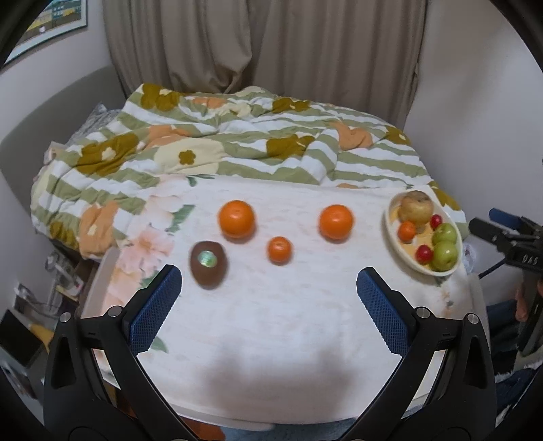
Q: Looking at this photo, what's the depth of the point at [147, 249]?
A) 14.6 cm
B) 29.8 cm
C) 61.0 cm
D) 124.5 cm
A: B
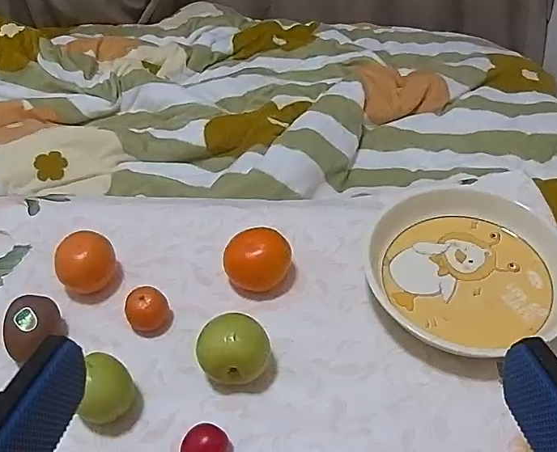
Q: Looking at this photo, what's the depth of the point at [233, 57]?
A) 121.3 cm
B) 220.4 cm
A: A
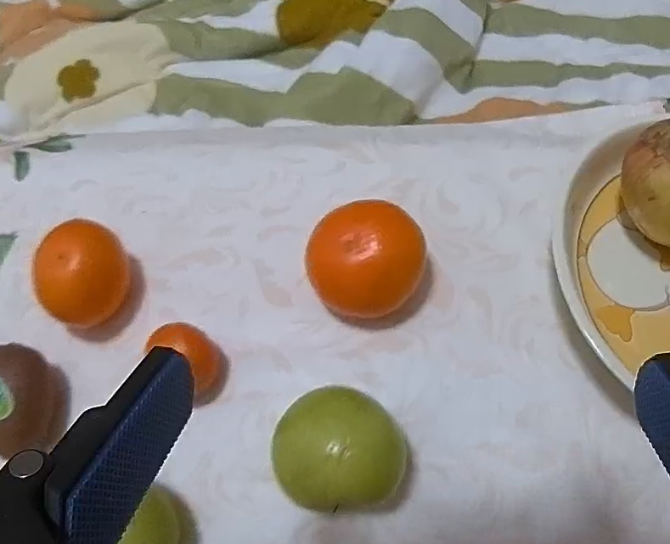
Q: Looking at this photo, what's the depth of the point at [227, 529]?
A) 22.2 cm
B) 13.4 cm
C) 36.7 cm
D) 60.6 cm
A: A
